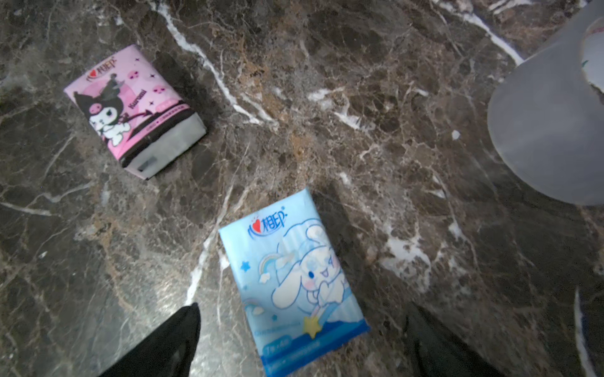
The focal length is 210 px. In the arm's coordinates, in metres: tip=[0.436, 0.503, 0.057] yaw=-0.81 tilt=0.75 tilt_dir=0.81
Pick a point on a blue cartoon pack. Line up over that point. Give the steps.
Blue cartoon pack: at (294, 280)
Going straight down, the gripper lands at: (300, 311)
Error right in the image ≈ -0.003 m
Error up in the image ≈ 0.013 m
Image right, in the arm's axes = (cos(yaw), sin(yaw)) = (cos(-0.81), sin(-0.81)) = (0.689, -0.724)
Image up, in the arm's axes = (-sin(yaw), cos(yaw)) = (0.724, 0.689)
Move = error right × image right + error up × image up = -0.003 × (0.689, -0.724) + 0.013 × (0.724, 0.689) = (0.007, 0.011) m
New position = tip + move = (0.436, 0.503) + (0.007, 0.011) = (0.443, 0.514) m
Distance to move = √(0.007² + 0.011²) = 0.013 m
Lined up before the move (within 0.02 m)? 0.013 < 0.02, so yes
